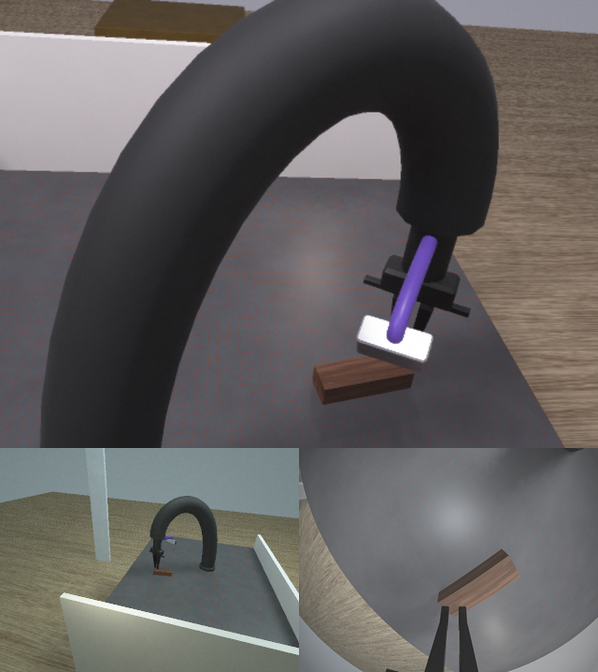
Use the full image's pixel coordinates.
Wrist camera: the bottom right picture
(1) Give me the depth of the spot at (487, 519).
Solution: About 13.5 centimeters
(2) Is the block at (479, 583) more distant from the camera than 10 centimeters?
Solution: Yes
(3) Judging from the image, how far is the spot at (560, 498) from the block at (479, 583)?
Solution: About 16.0 centimeters
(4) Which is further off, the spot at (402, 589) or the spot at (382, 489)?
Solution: The spot at (402, 589)
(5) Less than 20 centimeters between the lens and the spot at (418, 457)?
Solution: Yes
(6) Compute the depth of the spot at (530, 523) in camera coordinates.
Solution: About 13.3 centimeters
